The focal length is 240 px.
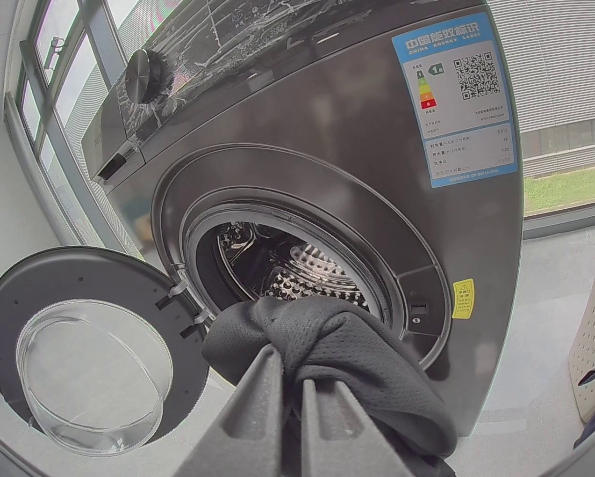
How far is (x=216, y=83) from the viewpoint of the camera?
0.588ft

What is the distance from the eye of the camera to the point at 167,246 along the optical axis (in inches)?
15.42

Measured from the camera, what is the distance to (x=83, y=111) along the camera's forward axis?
1.28 metres

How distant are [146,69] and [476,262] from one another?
36.4 centimetres

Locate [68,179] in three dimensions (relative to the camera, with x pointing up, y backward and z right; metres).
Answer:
(0.572, -1.868, -2.399)

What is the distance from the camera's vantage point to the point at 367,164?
18.0 centimetres

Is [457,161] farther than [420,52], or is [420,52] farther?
[457,161]

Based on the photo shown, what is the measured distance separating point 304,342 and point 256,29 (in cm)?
19.8

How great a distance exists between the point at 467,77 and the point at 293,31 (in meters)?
0.12

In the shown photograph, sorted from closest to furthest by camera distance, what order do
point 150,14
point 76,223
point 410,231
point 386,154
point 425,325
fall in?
point 386,154, point 410,231, point 425,325, point 150,14, point 76,223

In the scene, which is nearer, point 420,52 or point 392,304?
point 420,52

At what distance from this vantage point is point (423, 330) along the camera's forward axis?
260 millimetres

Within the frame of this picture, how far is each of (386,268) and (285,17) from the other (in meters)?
0.23

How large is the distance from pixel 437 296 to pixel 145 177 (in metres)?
0.39

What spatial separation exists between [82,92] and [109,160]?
1806 millimetres

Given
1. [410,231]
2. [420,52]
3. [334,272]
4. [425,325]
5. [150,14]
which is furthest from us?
[150,14]

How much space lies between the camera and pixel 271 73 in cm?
16.2

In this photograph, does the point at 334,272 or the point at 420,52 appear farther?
the point at 334,272

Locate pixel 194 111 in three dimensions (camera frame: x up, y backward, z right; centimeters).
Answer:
(12.4, -20.5, -10.1)

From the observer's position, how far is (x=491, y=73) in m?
0.11

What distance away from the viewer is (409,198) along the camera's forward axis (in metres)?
0.18

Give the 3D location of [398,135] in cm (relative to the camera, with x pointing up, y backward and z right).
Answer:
(7.3, -15.7, 7.4)

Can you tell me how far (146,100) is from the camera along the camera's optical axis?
0.676ft
